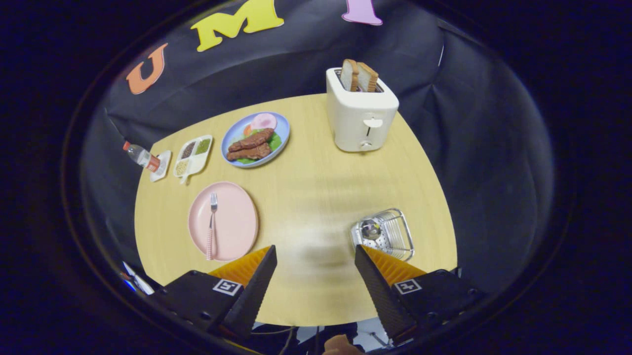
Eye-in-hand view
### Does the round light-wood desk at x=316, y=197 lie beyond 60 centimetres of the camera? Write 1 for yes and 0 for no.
0

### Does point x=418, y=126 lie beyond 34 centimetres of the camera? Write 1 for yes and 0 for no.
1

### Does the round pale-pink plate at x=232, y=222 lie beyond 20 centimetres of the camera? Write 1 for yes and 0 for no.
1

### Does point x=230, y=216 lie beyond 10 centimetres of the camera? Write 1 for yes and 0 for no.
1

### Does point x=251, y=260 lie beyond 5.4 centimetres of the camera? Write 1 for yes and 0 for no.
1

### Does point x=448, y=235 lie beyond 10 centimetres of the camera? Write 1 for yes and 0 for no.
1

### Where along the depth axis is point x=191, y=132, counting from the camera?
45.7 centimetres

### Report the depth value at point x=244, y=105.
57.5 centimetres

